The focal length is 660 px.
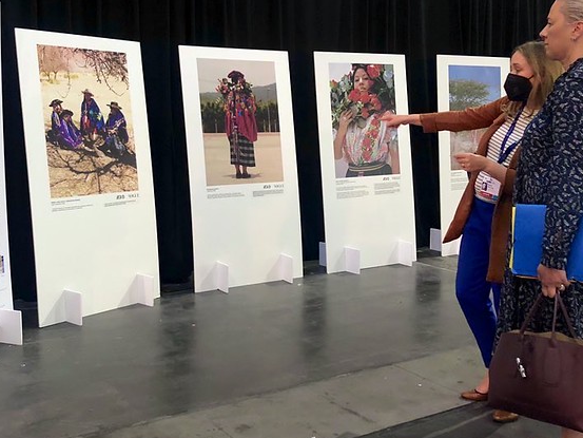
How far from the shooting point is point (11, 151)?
4.09 meters

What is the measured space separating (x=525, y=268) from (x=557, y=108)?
0.46 m

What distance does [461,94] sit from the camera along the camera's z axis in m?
5.59

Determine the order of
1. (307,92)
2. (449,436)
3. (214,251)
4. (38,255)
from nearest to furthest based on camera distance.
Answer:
(449,436)
(38,255)
(214,251)
(307,92)

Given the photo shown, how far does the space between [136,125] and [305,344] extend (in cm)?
170

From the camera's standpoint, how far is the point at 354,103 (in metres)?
5.02

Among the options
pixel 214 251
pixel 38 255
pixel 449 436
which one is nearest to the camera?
pixel 449 436

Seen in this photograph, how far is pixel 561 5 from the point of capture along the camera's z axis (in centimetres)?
191

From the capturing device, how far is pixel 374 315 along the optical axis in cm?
397

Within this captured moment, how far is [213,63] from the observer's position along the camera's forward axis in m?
4.37

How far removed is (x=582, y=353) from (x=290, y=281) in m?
2.99

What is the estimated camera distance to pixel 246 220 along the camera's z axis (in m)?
4.51

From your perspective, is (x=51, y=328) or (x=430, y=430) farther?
(x=51, y=328)

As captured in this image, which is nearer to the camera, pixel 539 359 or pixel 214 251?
pixel 539 359

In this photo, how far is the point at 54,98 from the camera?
361cm

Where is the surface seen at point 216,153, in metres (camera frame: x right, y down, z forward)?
(-0.50, -0.44, 4.38)

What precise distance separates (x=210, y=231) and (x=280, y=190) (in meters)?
0.62

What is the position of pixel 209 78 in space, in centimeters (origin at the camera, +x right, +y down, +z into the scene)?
(-55, -93, 436)

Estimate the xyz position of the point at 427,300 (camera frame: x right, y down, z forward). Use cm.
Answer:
(87, 52, 430)

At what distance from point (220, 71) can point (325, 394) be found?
242 centimetres

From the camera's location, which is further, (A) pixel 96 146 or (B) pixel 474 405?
(A) pixel 96 146

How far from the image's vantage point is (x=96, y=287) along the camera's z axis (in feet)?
12.7

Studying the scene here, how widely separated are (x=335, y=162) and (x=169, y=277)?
1489 mm
